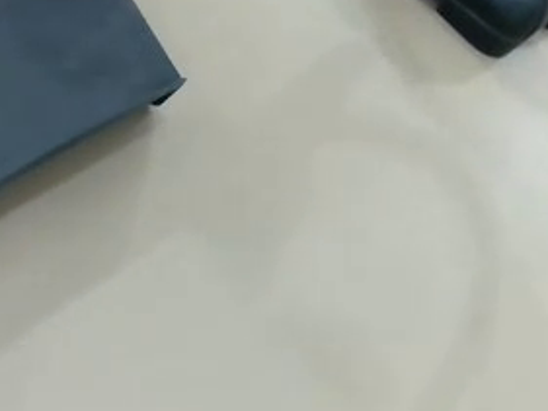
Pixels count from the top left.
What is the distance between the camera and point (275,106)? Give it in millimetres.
520 mm
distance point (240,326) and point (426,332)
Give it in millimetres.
134 mm
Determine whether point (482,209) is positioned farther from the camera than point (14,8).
Yes
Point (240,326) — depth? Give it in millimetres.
443 mm
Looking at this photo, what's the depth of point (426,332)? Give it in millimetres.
482 mm
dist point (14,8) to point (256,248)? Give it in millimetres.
218 mm
